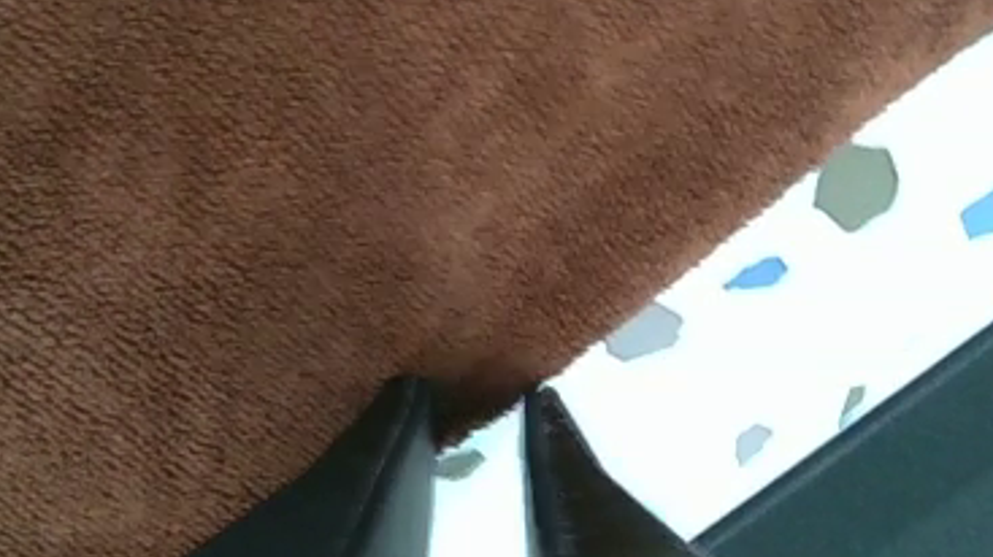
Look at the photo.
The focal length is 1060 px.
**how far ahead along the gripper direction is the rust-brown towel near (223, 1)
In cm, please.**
about 0.8 cm

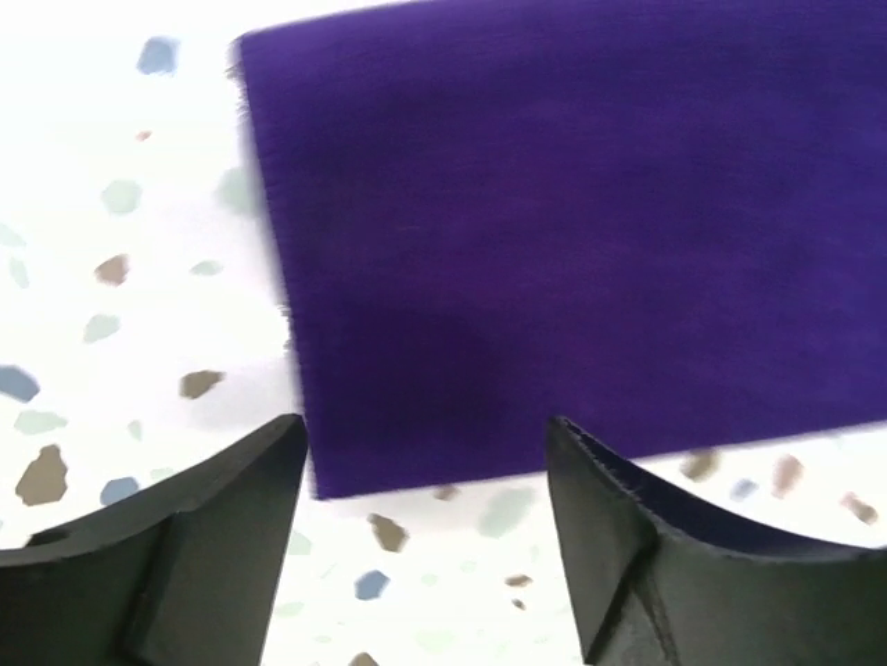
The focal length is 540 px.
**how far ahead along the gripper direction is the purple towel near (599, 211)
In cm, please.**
about 6.5 cm

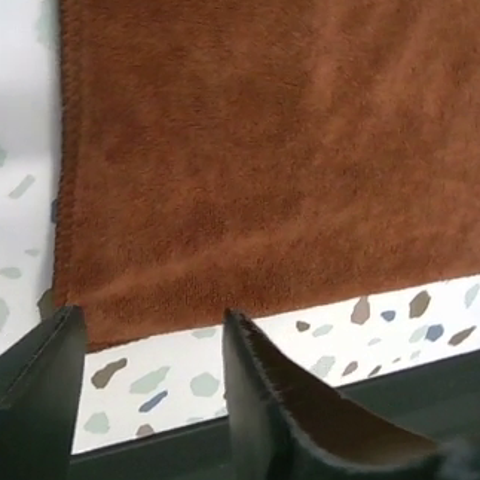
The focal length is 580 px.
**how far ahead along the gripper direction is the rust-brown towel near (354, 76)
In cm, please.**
about 10.7 cm

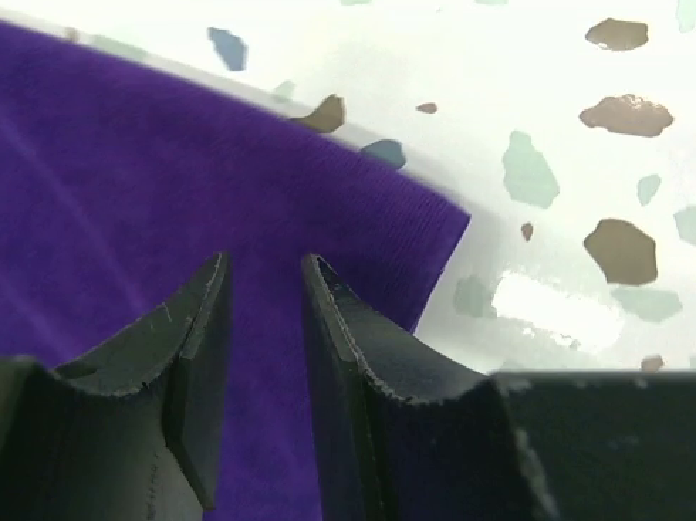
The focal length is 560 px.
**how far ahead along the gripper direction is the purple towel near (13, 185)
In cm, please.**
about 4.8 cm

